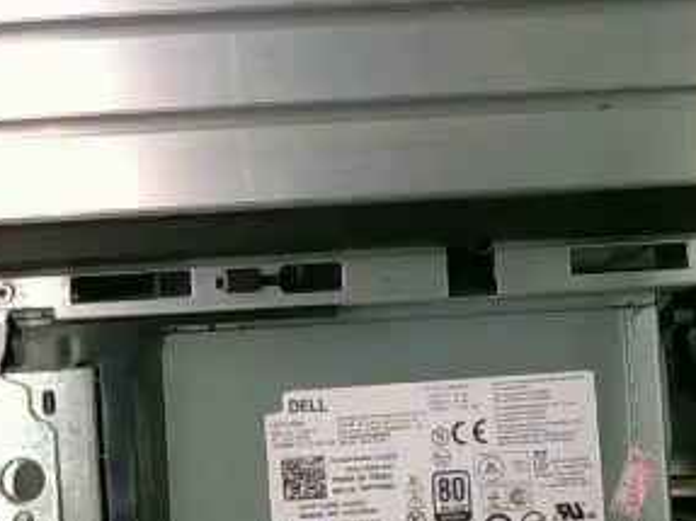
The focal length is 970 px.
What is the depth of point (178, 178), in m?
0.38
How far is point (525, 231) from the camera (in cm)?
21.4
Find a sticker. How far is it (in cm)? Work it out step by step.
Pixel: (398, 481)
Endpoints: (270, 485), (599, 461)
Apparent size = sqrt((599 - 270)^2 + (485 - 461)^2) = 330 px
True size: about 7.6 cm
Distance = focal length * true size / apparent size = 970 * 7.6 / 330 = 22.3 cm
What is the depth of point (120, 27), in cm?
38.3
